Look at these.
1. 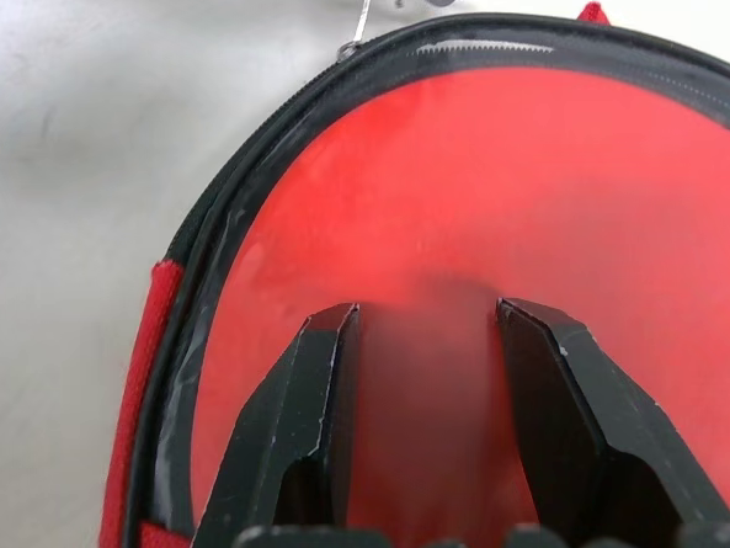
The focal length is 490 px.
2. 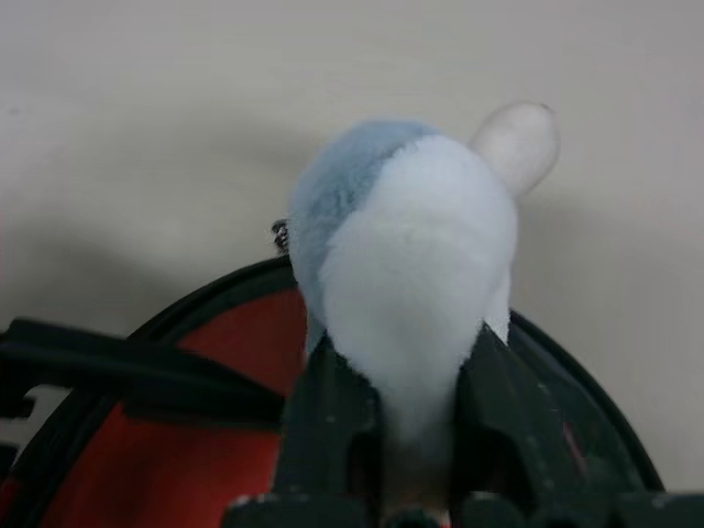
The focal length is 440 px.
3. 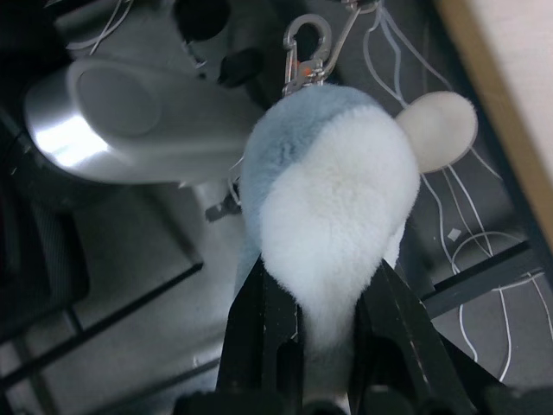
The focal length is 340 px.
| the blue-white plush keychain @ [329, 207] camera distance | 6.4 centimeters |
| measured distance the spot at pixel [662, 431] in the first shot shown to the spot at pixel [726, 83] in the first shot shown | 10.9 centimeters |
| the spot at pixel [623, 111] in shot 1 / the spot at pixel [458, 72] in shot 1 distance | 4.4 centimeters |
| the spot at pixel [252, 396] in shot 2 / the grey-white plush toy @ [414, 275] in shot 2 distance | 6.3 centimeters |
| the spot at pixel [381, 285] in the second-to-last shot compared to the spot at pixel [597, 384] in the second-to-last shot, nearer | the spot at pixel [381, 285] in the second-to-last shot |
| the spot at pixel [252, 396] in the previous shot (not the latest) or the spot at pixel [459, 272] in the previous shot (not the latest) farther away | the spot at pixel [252, 396] in the previous shot (not the latest) |
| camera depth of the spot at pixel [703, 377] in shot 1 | 9.8 centimeters |
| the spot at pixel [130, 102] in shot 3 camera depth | 26.8 centimeters |
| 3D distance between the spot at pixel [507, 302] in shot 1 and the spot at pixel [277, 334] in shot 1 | 4.7 centimeters |
